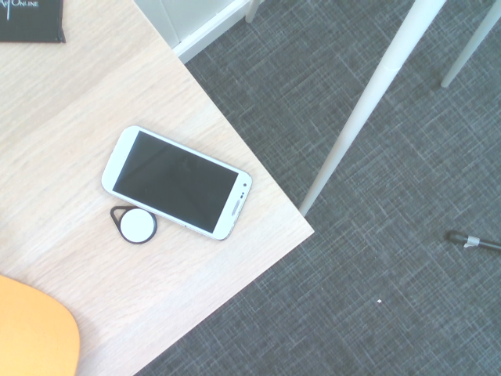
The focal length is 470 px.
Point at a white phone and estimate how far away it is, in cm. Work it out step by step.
Pixel: (178, 182)
Endpoints: (111, 154), (241, 210)
Apparent size = √((241 − 111)² + (210 − 154)²) = 142 px
Physical size ≈ 12.6 cm
Depth = focal length × physical size / apparent size = 470 × 12.6 / 142 = 41.7 cm
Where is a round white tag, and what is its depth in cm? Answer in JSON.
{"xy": [138, 225], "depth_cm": 42.2}
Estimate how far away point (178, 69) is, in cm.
43.3
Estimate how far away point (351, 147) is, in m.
1.134
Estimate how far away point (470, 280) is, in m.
1.113
